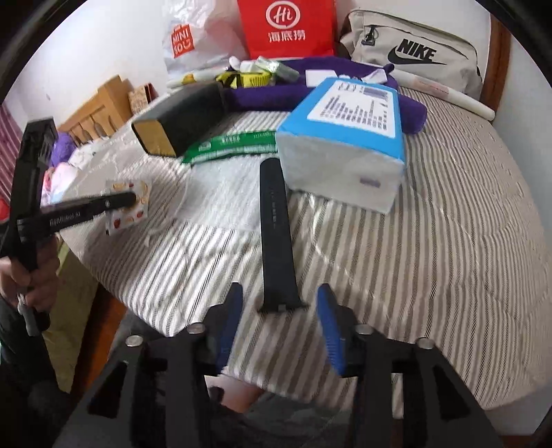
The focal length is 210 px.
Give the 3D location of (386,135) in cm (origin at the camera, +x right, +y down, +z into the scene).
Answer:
(7.1, -6.6, 11.8)

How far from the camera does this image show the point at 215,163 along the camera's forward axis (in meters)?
0.216

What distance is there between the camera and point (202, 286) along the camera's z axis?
14.4 cm

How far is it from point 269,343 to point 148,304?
0.102 metres

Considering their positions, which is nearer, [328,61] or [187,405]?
[187,405]

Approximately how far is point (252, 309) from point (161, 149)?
0.233 m

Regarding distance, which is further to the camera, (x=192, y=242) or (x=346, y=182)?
(x=192, y=242)

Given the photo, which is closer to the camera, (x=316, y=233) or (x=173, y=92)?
(x=316, y=233)

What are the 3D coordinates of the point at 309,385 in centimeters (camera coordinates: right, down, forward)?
(1.7, 9.0, 10.3)

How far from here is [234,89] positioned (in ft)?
0.837

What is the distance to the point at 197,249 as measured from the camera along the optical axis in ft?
0.527

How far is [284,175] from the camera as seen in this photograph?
16.6cm

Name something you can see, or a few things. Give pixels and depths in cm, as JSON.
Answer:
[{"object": "blue tissue pack", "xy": [348, 137], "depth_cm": 11.9}, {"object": "black watch strap", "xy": [274, 220], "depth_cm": 15.7}]

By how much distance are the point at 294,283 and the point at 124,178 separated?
284mm

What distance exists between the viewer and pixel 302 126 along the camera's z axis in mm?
131

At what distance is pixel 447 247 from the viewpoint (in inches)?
5.26

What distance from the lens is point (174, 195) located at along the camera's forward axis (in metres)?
0.199

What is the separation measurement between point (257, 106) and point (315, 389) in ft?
1.078
